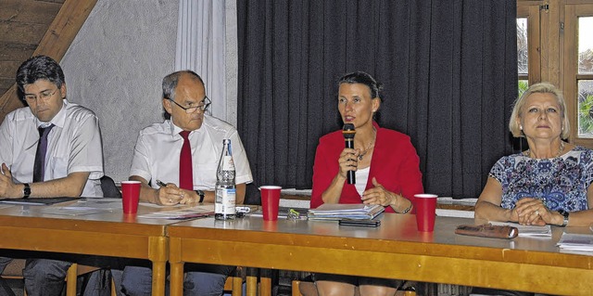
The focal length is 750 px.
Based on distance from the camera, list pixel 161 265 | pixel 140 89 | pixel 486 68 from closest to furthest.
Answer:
pixel 161 265
pixel 486 68
pixel 140 89

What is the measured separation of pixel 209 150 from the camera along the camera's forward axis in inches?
145

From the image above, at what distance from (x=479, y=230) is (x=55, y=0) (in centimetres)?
356

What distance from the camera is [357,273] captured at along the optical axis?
2.36 meters

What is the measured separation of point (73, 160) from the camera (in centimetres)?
368

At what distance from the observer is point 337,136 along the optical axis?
3.48 meters

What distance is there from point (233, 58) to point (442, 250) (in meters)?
2.90

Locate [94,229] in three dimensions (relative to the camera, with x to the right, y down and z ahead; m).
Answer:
(-0.72, 0.29, 2.67)

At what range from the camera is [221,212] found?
9.02 ft

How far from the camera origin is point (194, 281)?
10.7 feet

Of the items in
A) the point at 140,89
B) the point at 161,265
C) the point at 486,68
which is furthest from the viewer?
the point at 140,89

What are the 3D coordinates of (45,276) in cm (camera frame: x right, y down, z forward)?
(-112, 57, 335)

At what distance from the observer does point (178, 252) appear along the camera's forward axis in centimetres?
257

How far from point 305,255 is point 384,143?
3.63 ft

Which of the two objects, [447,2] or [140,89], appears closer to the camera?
[447,2]

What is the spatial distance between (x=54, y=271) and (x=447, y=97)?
89.8 inches

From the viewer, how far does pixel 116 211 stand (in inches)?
117

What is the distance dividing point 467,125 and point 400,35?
0.65 m

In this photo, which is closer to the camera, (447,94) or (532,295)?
(532,295)

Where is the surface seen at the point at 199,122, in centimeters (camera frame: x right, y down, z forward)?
(-47, -12, 367)

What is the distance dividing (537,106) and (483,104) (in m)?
0.99

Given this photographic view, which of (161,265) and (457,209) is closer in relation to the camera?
(161,265)

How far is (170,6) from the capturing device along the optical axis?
508cm
